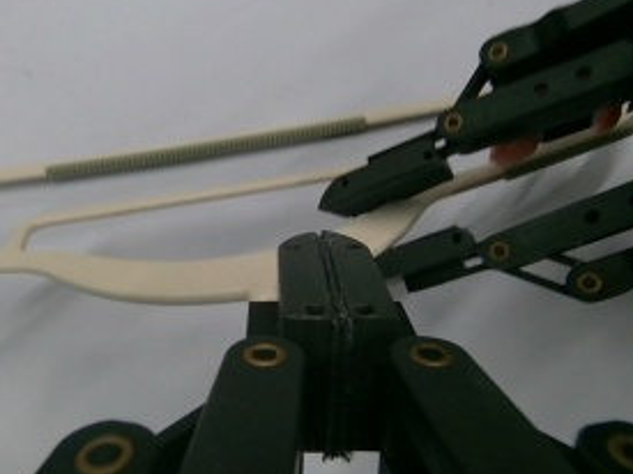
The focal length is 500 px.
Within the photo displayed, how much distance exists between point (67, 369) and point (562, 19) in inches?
7.77

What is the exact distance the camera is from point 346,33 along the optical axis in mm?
281

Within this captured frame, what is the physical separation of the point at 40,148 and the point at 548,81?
20.8 centimetres

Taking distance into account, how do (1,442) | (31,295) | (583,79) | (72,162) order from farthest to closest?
(72,162), (31,295), (1,442), (583,79)

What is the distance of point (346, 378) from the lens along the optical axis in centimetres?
7.8

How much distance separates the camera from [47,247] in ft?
0.655

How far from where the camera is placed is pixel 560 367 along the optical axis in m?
0.203

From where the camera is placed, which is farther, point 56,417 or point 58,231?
point 58,231

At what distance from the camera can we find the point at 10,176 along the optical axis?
212 millimetres

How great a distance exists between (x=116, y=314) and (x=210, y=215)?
0.190ft

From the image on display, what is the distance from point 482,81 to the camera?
0.522ft

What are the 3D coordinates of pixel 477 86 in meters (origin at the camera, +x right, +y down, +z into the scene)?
(0.049, -0.046, 0.160)

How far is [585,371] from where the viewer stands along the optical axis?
20.3 centimetres

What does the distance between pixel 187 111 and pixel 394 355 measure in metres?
0.202

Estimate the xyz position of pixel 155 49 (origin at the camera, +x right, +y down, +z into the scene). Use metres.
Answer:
(-0.086, -0.099, 0.259)

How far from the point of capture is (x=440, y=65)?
27.6 centimetres

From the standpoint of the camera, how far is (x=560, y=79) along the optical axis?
0.467ft

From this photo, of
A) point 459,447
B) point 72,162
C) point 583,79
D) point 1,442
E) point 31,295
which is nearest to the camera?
point 459,447

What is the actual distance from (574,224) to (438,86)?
0.489 ft

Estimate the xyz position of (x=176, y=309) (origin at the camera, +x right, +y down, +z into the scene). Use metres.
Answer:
(-0.056, 0.029, 0.195)

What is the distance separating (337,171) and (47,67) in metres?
0.159

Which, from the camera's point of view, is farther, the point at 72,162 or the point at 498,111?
the point at 72,162

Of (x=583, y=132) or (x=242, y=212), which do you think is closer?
(x=583, y=132)
